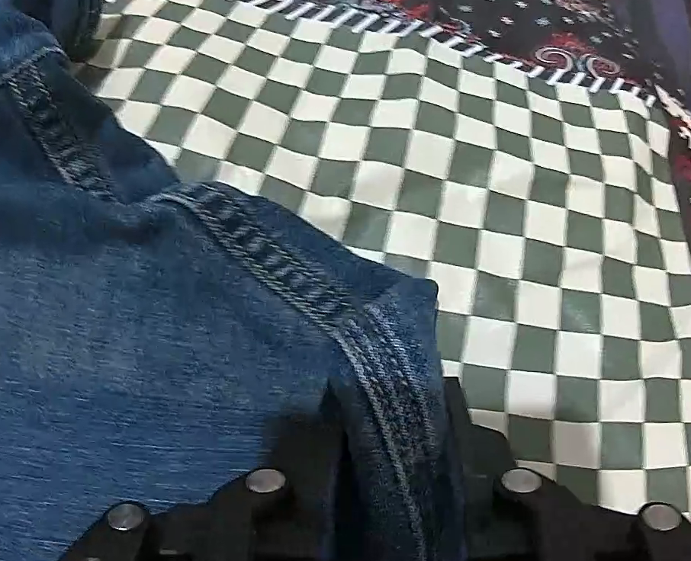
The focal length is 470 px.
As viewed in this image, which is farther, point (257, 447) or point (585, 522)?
point (257, 447)

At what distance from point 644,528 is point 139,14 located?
0.766ft

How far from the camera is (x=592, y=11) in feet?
0.803

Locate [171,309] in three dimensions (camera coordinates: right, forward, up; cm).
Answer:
(-4.6, 11.6, -0.8)

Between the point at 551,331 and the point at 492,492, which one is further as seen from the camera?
the point at 551,331

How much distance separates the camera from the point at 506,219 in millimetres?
149

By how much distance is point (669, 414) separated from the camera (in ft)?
0.380

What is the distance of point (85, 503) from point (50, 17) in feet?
0.471

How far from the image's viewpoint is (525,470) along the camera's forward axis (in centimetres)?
7.7

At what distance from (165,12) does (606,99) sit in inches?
7.89

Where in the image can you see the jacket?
(7, 289)

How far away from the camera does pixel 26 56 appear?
10.1 centimetres

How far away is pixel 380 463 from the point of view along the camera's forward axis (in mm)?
95

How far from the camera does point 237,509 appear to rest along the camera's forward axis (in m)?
0.070

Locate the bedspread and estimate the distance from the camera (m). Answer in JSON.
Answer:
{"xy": [464, 180], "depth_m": 0.154}

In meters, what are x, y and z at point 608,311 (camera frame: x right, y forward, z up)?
(0.085, 0.135, -0.011)

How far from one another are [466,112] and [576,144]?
47 mm

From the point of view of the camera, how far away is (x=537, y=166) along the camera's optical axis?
15.8 cm
